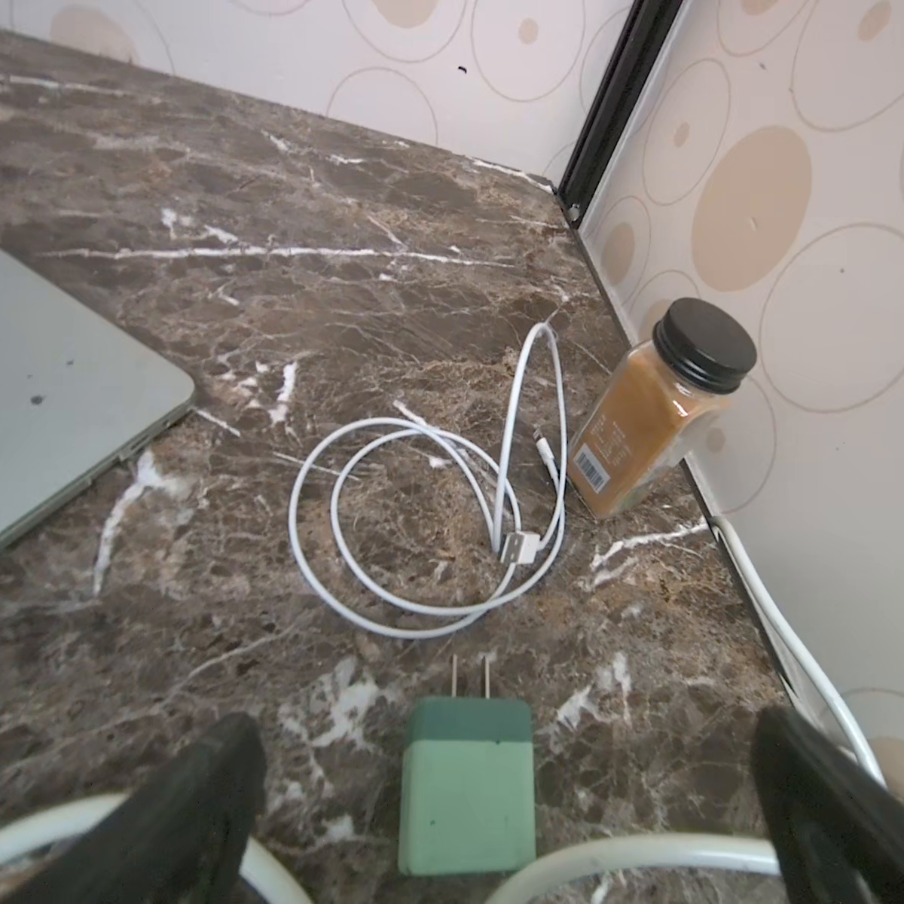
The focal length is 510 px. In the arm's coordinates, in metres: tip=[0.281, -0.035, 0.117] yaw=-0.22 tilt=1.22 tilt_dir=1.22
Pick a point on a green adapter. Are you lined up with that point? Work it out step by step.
Green adapter: pixel (466, 800)
Going straight down, the gripper lands at: (417, 813)
Error right in the image ~ 0.015 m
Error up in the image ~ 0.004 m
Image right, in the arm's axes = (cos(yaw), sin(yaw)) = (cos(-0.22), sin(-0.22)) = (0.976, -0.218)
Image up, in the arm's axes = (-sin(yaw), cos(yaw)) = (0.218, 0.976)
Move = error right * image right + error up * image up = 0.015 * (0.976, -0.218) + 0.004 * (0.218, 0.976) = (0.016, 0.001) m
New position = tip + move = (0.281, -0.035) + (0.016, 0.001) = (0.297, -0.034) m
Distance to move = sqrt(0.016**2 + 0.001**2) = 0.016 m
Lined up (within 0.02 m)? 0.016 < 0.02, so yes
